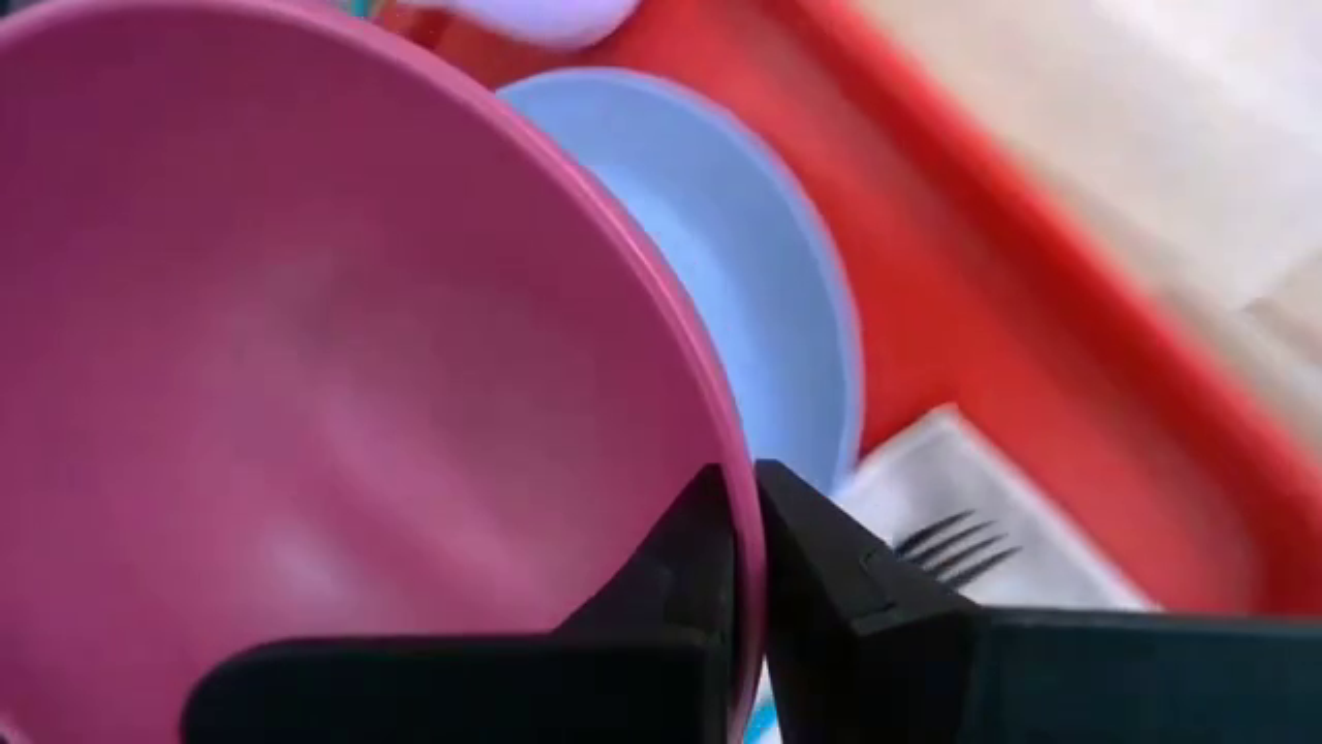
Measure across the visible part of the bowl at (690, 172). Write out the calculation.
Real size ≈ 17.2 cm
Opposite edges: (600, 68), (859, 437)
Size in pixels = √((859 - 600)² + (437 - 68)²) = 451 px
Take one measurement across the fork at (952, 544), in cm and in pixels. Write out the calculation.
Real size ≈ 2.5 cm
Opposite edges: (938, 521), (975, 579)
Size in pixels = √((975 - 938)² + (579 - 521)²) = 69 px
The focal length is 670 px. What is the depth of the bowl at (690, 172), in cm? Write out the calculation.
Distance from the camera = focal length × real size / size in pixels = 670 × 17.2 / 451 = 25.6 cm
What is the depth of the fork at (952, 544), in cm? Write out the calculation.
Distance from the camera = focal length × real size / size in pixels = 670 × 2.5 / 69 = 24.3 cm
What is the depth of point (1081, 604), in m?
0.24
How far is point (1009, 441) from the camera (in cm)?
24.4
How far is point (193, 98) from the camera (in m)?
0.10
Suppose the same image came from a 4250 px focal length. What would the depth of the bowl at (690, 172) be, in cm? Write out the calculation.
Distance from the camera = focal length × real size / size in pixels = 4250 × 17.2 / 451 = 162.1 cm
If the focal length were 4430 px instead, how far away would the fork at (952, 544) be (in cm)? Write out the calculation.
Distance from the camera = focal length × real size / size in pixels = 4430 × 2.5 / 69 = 160.5 cm
